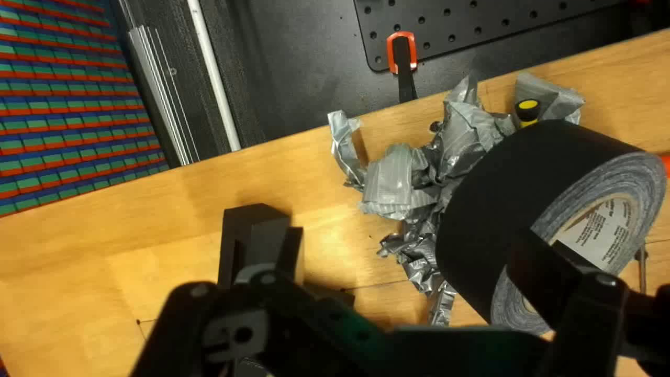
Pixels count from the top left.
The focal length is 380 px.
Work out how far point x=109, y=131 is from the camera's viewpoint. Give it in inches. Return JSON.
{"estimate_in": 43.6}

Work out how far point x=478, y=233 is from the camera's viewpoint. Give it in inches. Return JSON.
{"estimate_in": 8.1}

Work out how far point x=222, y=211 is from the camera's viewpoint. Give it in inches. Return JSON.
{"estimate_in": 14.2}

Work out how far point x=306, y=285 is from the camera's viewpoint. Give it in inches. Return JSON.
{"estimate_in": 13.9}

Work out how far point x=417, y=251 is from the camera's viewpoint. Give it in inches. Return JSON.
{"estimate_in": 10.5}

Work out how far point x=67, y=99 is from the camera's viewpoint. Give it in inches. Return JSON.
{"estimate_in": 39.4}

